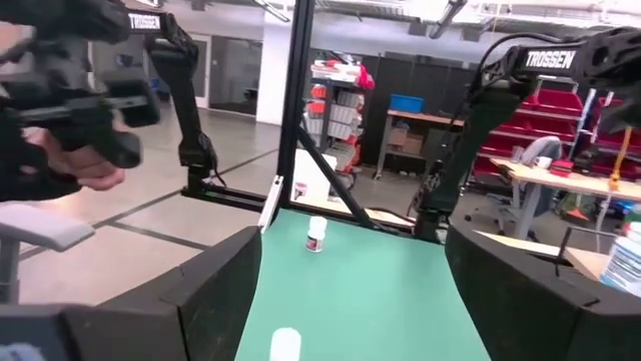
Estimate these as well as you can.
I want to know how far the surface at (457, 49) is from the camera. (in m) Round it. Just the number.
4.5
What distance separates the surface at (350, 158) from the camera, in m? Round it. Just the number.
3.2
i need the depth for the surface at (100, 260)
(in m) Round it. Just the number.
1.9
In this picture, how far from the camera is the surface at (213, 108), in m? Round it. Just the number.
5.2
